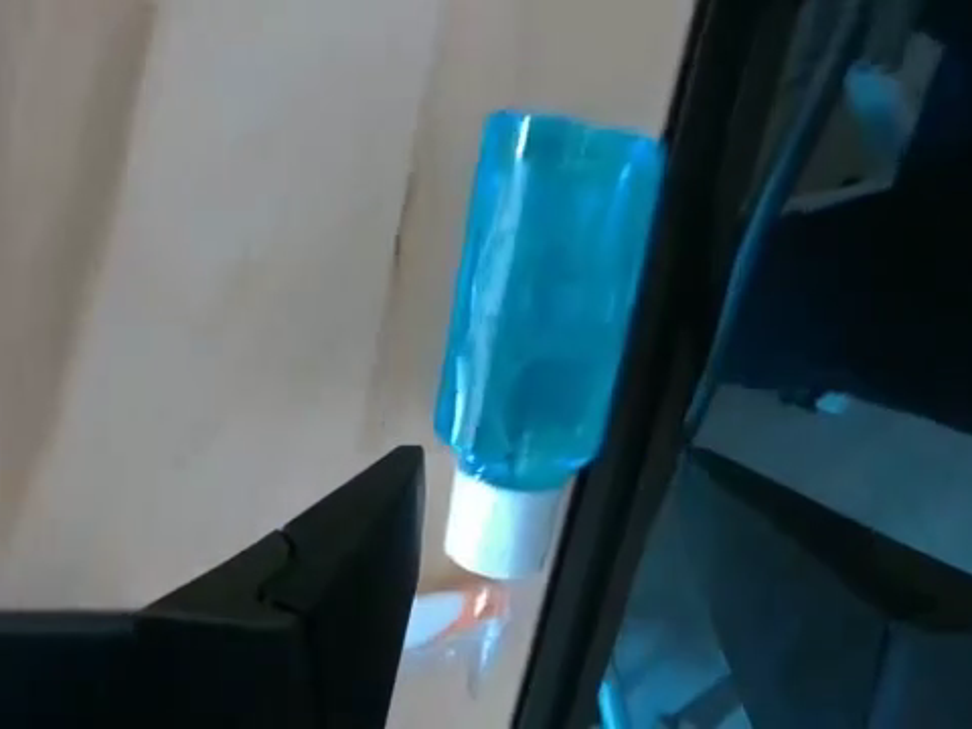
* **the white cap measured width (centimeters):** 2.5
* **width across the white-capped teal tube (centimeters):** 3.4
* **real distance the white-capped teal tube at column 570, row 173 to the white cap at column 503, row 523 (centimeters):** 7.1
